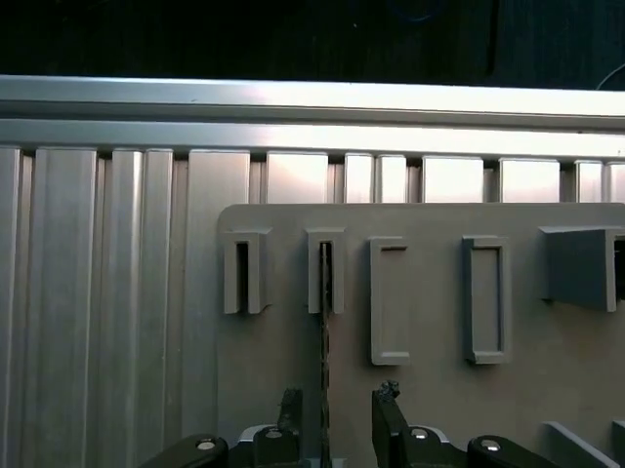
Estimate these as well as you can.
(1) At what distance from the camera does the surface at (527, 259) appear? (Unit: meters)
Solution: 0.189
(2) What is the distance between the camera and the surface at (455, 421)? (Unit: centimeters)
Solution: 18.8
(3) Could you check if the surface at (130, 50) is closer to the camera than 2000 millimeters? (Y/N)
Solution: Y
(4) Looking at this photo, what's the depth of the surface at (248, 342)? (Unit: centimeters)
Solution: 18.9
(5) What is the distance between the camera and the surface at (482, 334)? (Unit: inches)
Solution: 7.0
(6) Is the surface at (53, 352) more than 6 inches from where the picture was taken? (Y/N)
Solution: Y
